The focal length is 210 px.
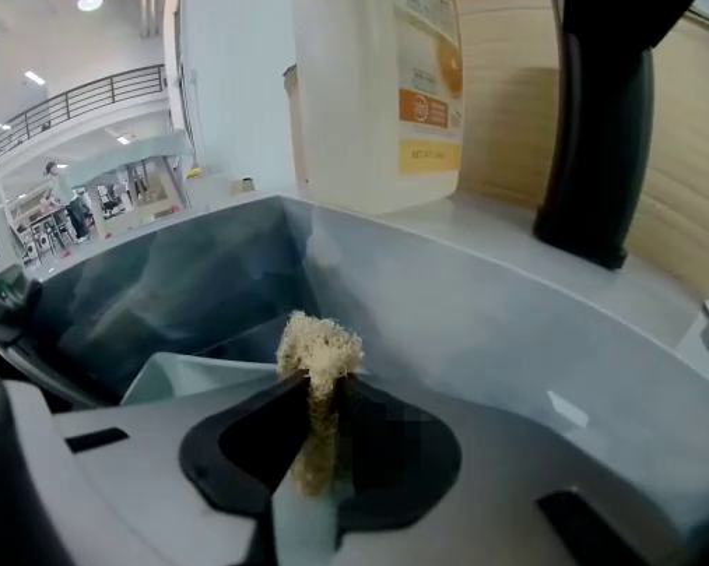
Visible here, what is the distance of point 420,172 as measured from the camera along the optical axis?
0.330ft

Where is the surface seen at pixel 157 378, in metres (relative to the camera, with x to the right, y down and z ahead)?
(-0.154, 0.080, 0.119)

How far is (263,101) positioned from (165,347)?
1.929 feet

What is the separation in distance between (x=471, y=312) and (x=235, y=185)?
0.911 m

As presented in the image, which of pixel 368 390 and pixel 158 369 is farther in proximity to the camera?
pixel 158 369

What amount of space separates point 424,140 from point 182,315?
0.736 feet

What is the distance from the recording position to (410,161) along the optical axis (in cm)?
9.3

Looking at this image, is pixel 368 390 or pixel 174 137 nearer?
pixel 368 390

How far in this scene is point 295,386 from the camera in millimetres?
90

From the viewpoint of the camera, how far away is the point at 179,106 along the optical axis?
8.379ft

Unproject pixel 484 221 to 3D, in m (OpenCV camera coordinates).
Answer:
(0.072, -0.032, 0.105)

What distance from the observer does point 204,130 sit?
0.957 metres

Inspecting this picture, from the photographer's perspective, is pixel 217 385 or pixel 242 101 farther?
pixel 242 101

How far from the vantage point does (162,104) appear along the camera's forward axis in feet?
8.572

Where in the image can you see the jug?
[371,49]

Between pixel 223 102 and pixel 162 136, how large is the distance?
0.311 meters

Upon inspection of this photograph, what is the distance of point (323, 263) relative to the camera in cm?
16.1

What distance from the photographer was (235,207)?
0.495 feet

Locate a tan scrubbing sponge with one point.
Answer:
(318, 345)
